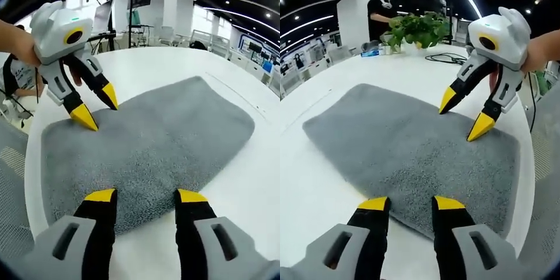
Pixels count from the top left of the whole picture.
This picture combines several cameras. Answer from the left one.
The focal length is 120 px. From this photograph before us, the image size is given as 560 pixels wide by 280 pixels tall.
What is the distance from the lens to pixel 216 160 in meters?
0.14

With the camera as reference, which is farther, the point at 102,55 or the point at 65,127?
the point at 102,55

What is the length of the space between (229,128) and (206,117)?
0.05 metres

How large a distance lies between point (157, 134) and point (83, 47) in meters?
0.17

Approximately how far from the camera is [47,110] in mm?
239

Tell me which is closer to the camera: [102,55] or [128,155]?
[128,155]

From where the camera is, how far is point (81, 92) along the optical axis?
0.903 feet

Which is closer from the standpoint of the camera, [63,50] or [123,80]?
[63,50]

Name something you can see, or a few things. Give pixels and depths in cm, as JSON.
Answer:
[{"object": "towel", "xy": [165, 134], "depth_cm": 16.8}]

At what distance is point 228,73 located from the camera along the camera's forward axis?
0.41 meters

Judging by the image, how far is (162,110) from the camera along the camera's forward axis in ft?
0.66

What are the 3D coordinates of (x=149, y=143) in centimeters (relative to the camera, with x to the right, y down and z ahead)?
(1.2, 0.5, 15.7)

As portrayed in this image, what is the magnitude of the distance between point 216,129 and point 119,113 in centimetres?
16.1

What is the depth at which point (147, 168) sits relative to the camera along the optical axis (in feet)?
0.45

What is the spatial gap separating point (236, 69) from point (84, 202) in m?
0.93

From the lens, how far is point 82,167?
0.444ft

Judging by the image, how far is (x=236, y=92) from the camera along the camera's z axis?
298 millimetres

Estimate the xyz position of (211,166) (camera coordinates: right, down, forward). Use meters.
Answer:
(0.091, 0.034, 0.137)
